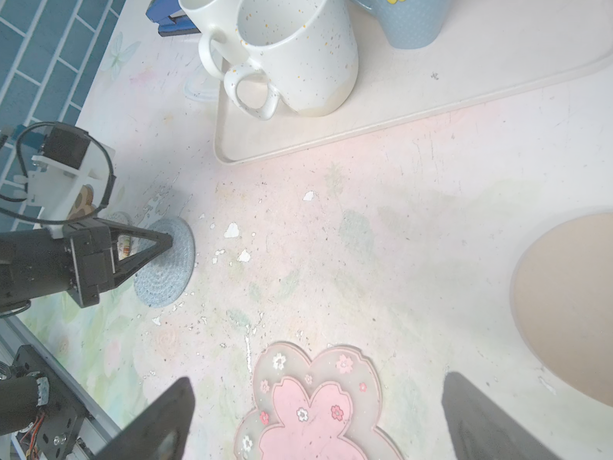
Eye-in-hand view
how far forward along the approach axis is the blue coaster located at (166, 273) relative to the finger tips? 8.3 in.
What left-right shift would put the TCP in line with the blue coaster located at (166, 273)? 7.2 in to the left.
